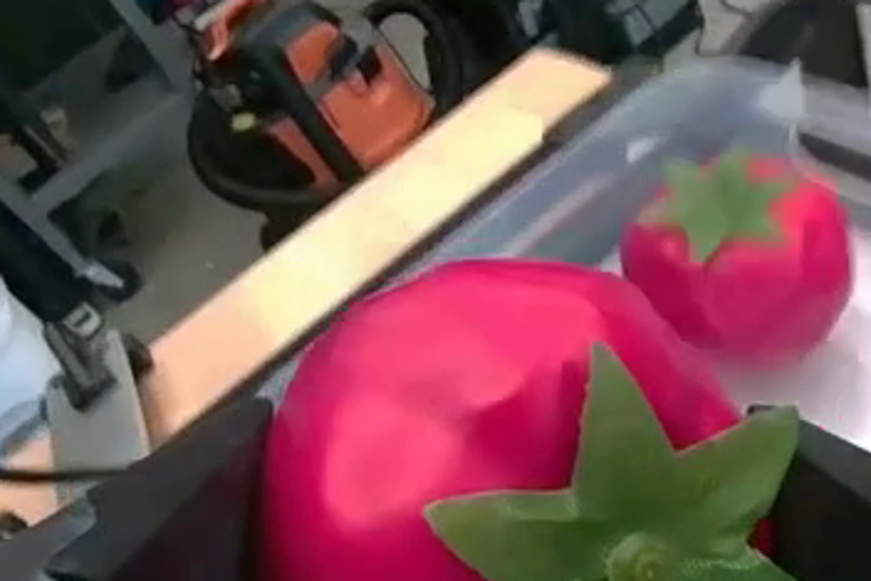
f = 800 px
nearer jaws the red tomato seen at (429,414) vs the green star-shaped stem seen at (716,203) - The red tomato.
